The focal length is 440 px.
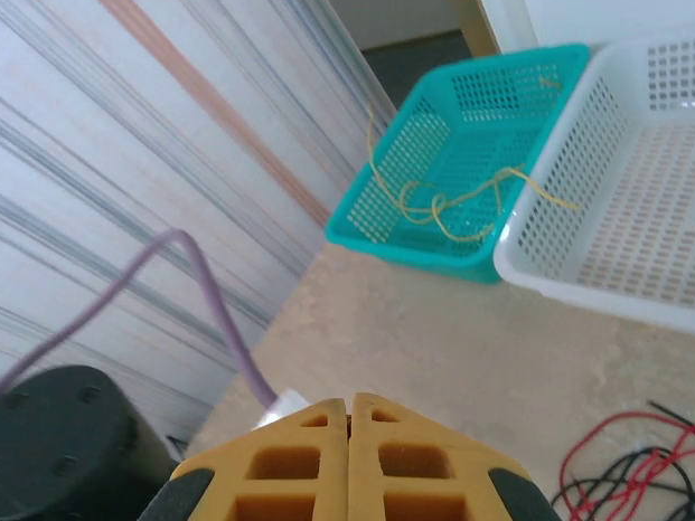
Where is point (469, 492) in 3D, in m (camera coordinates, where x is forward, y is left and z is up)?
(0.059, -0.016, -0.031)

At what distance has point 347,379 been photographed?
23.45 inches

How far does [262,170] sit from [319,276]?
0.210m

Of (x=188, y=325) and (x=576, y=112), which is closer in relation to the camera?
(x=576, y=112)

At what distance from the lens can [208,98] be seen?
68.2 centimetres

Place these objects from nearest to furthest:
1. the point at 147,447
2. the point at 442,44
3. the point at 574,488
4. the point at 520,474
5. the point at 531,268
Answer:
the point at 520,474, the point at 147,447, the point at 574,488, the point at 531,268, the point at 442,44

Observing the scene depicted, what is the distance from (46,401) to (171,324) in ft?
1.877

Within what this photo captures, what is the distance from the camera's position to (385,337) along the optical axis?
23.58 inches

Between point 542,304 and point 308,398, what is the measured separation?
0.332 meters

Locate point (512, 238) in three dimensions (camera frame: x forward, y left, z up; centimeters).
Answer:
(44.6, -16.7, 2.2)

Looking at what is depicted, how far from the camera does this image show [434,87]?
708mm

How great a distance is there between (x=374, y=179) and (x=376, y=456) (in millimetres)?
620

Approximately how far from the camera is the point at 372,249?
555 millimetres

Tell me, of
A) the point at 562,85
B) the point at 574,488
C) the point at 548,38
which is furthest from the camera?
the point at 548,38

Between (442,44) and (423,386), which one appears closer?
(423,386)

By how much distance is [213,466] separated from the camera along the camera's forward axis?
6.5 centimetres

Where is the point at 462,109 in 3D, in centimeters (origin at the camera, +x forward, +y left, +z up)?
(72.4, -19.0, 25.0)

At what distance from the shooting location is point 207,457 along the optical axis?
0.067m

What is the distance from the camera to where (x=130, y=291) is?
66.1 cm

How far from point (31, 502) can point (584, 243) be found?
1.727 ft

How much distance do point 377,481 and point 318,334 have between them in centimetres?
62.2

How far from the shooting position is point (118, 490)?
6.24 inches

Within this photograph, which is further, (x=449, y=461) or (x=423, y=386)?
(x=423, y=386)
